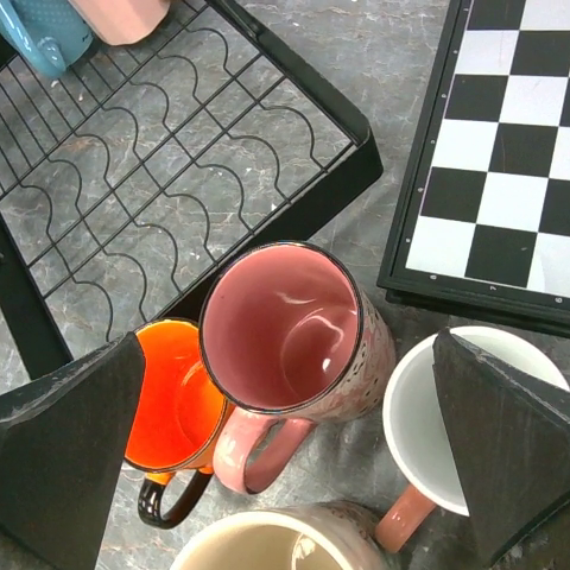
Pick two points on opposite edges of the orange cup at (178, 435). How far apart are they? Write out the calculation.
Real span ≈ 12.4 cm
Endpoints: (169, 527), (190, 322)
Apparent span = √((190 − 169)² + (527 − 322)²) = 206 px
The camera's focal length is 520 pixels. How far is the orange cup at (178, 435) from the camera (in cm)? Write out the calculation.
Distance from the camera = focal length × real span ÷ apparent span = 520 × 12.4 ÷ 206 = 31.3 cm
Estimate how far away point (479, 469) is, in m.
0.113
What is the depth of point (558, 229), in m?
0.299
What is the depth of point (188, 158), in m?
0.425
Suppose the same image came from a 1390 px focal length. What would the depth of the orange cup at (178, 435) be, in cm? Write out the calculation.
Distance from the camera = focal length × real span ÷ apparent span = 1390 × 12.4 ÷ 206 = 83.7 cm
